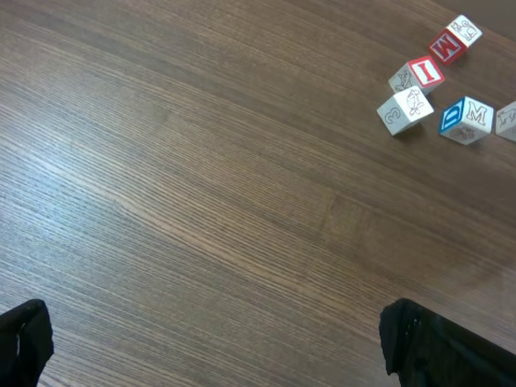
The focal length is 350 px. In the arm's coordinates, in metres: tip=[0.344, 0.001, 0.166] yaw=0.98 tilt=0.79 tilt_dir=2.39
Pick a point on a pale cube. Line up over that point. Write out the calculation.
Pale cube: pixel (406, 108)
Spot straight below the gripper: (184, 312)
Error right in the image ~ 0.191 m
Error up in the image ~ 0.175 m
Image right, in the arm's axes = (cos(yaw), sin(yaw)) = (cos(0.98), sin(0.98)) = (0.557, 0.830)
Image up, in the arm's axes = (-sin(yaw), cos(yaw)) = (-0.830, 0.557)
Move = error right * image right + error up * image up = 0.191 * (0.557, 0.830) + 0.175 * (-0.830, 0.557) = (-0.039, 0.256) m
Target = tip + move = (0.344, 0.001) + (-0.039, 0.256) = (0.305, 0.257) m
Length of the move = sqrt((-0.039)**2 + 0.256**2) = 0.259 m
Lined up before moving (within 0.02 m)? 0.259 >= 0.02, so no
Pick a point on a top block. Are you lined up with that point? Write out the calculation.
Top block: pixel (461, 33)
Spot straight below the gripper: (184, 312)
Error right in the image ~ 0.266 m
Error up in the image ~ 0.268 m
Image right, in the arm's axes = (cos(yaw), sin(yaw)) = (cos(0.98), sin(0.98)) = (0.557, 0.830)
Image up, in the arm's axes = (-sin(yaw), cos(yaw)) = (-0.830, 0.557)
Move = error right * image right + error up * image up = 0.266 * (0.557, 0.830) + 0.268 * (-0.830, 0.557) = (-0.074, 0.370) m
Target = tip + move = (0.344, 0.001) + (-0.074, 0.370) = (0.270, 0.371) m
Length of the move = sqrt((-0.074)**2 + 0.370**2) = 0.377 m
Lined up (within 0.02 m)? 0.377 >= 0.02, so no
